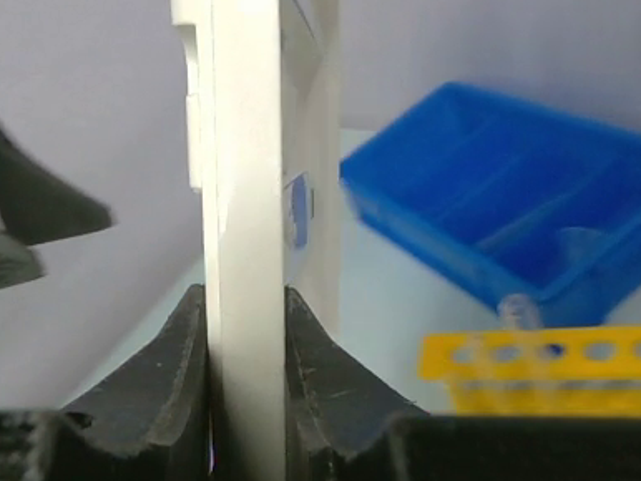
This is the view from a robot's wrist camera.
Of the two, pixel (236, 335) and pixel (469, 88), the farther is pixel (469, 88).
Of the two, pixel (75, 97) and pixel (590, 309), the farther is pixel (75, 97).
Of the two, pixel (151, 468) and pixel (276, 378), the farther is pixel (276, 378).
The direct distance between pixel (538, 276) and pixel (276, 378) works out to 60 centimeters.
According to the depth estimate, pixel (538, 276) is 65 centimeters from the camera.
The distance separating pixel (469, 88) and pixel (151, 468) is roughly 80 centimeters.
